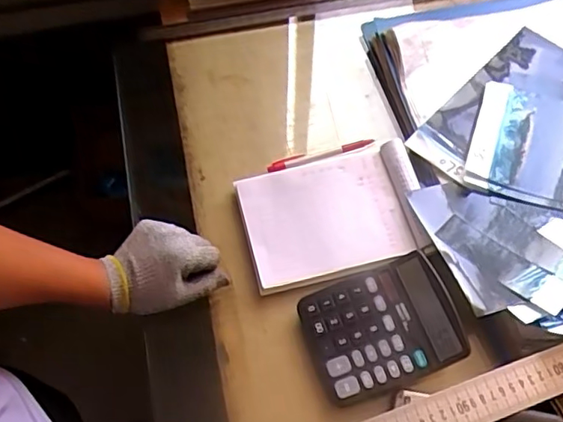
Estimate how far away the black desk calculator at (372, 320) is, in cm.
56.4
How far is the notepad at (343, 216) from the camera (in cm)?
63.5
